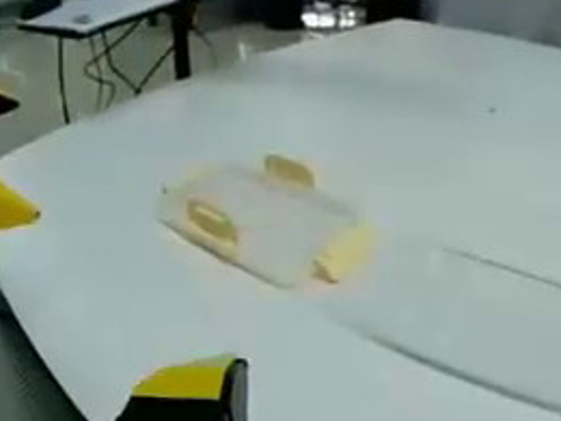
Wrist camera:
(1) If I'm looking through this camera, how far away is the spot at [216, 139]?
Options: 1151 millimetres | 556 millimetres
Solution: 556 millimetres
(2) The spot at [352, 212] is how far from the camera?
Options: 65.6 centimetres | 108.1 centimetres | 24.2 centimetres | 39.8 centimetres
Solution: 39.8 centimetres
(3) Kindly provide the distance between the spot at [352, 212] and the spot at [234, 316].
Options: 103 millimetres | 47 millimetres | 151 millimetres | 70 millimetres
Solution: 151 millimetres
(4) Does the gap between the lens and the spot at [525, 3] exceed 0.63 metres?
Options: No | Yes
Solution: Yes
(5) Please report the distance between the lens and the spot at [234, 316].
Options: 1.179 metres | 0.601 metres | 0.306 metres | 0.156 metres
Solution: 0.306 metres
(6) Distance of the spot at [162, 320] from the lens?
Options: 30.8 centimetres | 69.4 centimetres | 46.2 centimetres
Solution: 30.8 centimetres
